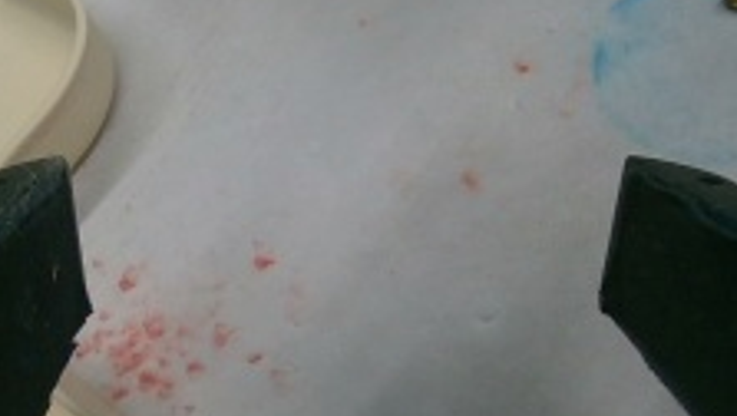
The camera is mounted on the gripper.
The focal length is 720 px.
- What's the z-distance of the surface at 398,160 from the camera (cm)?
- Depth: 15.6 cm.
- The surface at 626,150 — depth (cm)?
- 14.4 cm, roughly.
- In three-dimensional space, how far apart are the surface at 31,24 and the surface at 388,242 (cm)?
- Straight line: 13.4 cm.
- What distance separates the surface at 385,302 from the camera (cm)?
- That's 14.0 cm.
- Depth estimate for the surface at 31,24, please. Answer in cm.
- 20.6 cm, roughly.
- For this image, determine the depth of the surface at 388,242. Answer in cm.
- Around 14.7 cm.
